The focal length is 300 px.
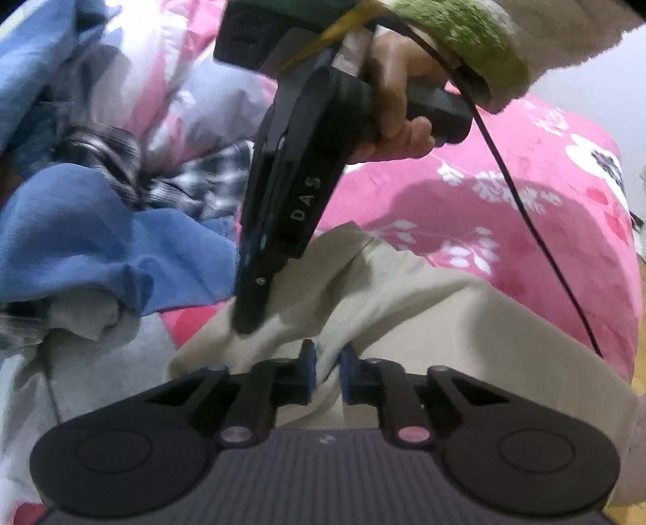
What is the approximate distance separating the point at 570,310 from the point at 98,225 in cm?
45.2

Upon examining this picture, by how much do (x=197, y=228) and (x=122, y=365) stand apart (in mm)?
152

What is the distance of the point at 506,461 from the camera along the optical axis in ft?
0.139

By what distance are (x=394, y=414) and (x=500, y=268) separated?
0.236 meters

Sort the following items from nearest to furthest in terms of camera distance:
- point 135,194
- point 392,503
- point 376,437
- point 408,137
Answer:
point 392,503
point 376,437
point 408,137
point 135,194

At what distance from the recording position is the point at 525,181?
32.0 cm

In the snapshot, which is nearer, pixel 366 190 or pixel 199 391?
pixel 199 391

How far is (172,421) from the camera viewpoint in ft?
0.190

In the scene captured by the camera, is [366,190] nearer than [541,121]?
Yes

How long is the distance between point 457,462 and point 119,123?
414mm

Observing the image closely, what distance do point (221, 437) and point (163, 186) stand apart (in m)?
0.375

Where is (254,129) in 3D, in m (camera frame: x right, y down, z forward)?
(-0.100, -0.212, 0.396)

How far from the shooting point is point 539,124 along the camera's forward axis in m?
0.436

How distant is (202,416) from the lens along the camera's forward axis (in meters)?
0.066

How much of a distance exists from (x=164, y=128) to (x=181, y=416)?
0.407m

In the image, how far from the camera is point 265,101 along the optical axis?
1.232 feet

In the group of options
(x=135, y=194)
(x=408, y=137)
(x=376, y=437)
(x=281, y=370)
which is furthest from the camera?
(x=135, y=194)

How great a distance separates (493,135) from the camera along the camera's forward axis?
0.395 metres

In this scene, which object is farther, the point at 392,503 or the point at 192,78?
the point at 192,78

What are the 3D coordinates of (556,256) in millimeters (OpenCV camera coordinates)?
(246, -18, 246)

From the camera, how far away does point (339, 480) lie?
45 millimetres

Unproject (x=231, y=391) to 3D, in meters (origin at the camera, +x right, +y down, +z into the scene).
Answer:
(-0.028, 0.036, 0.085)

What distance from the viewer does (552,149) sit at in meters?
0.375
